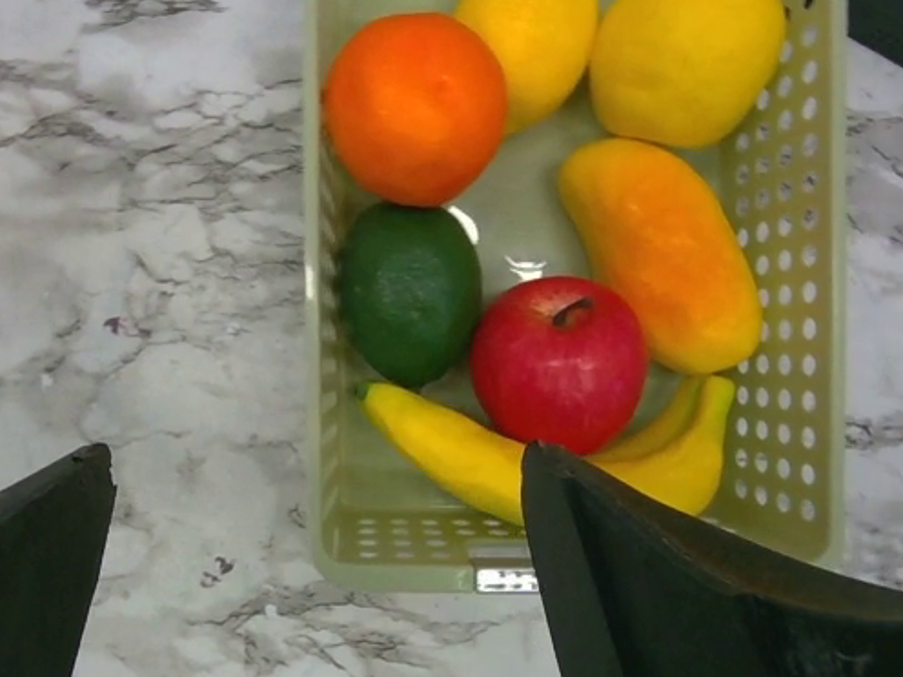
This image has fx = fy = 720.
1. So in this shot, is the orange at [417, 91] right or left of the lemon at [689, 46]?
left
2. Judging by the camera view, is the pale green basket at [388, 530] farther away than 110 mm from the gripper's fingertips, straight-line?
yes
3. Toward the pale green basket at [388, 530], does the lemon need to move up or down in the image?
down
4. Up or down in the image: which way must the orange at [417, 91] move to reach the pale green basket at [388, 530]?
down
